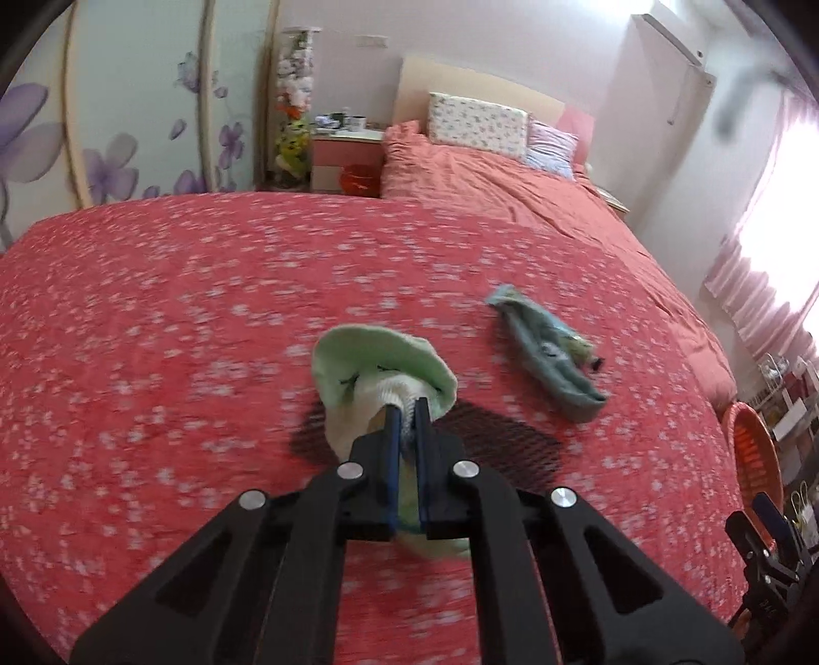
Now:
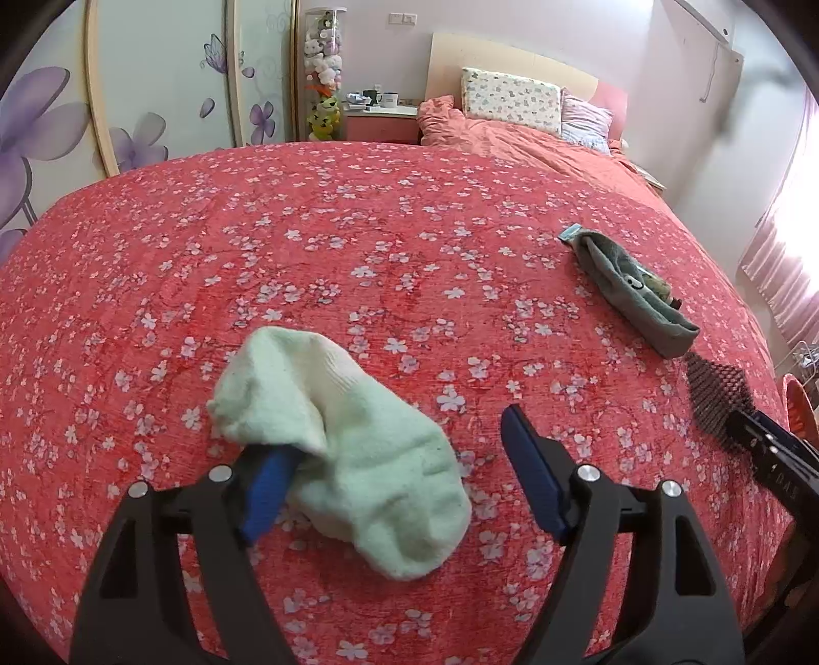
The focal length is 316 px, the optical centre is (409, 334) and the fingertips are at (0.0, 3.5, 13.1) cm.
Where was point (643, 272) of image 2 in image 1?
[565, 334]
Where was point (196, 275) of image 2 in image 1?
[158, 346]
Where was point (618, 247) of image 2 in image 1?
[538, 313]
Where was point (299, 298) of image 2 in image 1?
[243, 375]
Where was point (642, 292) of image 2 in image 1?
[554, 361]
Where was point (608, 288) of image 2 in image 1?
[523, 356]
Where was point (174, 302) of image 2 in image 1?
[142, 370]
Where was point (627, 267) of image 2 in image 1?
[546, 333]
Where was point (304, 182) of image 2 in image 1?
[253, 246]
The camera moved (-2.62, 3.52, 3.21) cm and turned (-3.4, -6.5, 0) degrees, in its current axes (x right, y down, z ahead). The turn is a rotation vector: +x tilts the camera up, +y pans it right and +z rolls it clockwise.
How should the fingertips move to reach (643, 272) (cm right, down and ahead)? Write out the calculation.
In image 1: (565, 334)
Lens distortion: too large to triangulate
Depth by eye: about 19.6 cm
Right of the camera: about 18.6 cm
Down from the camera: about -4.9 cm
From the fingertips = (right, down, depth) - fingertips = (18.6, -4.9, 19.6) - (0.0, 3.5, 13.1) = (18.6, -8.4, 6.5) cm
Would closing now pinch that exact spot? no
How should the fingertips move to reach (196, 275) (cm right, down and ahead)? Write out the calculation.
In image 1: (158, 346)
Lens distortion: too large to triangulate
Depth by eye: about 16.6 cm
Right of the camera: about -13.7 cm
Down from the camera: about -3.8 cm
From the fingertips = (right, down, depth) - fingertips = (-13.7, -3.8, 16.6) - (0.0, 3.5, 13.1) = (-13.7, -7.3, 3.5) cm
Would closing now pinch that exact spot? no
